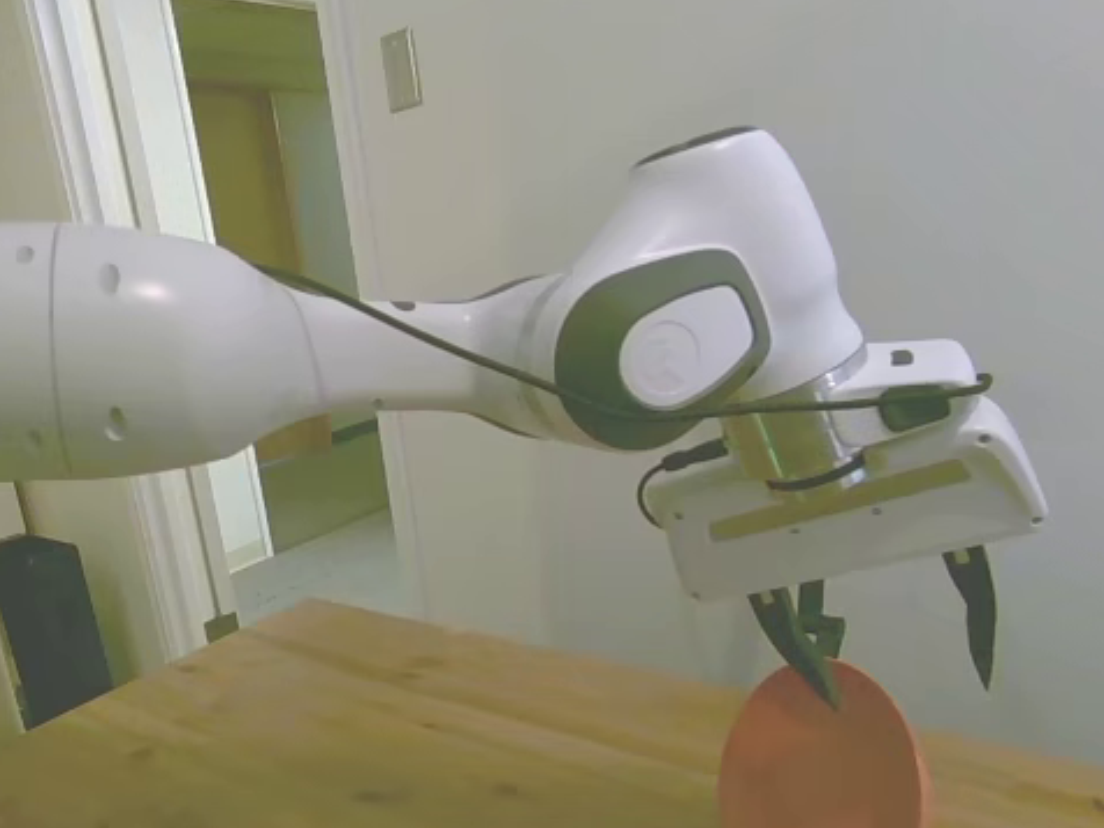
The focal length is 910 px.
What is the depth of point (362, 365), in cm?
49.7
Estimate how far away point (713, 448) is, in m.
0.528
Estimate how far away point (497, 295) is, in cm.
52.3
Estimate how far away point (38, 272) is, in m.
0.348
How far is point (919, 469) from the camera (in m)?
0.477
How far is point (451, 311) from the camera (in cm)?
52.2
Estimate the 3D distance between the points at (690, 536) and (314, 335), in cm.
25.1
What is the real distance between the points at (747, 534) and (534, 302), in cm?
19.1
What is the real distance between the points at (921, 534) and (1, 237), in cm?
46.6
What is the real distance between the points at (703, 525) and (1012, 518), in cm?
15.6
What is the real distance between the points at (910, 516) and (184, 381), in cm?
37.9
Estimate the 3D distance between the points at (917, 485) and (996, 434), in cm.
4.7
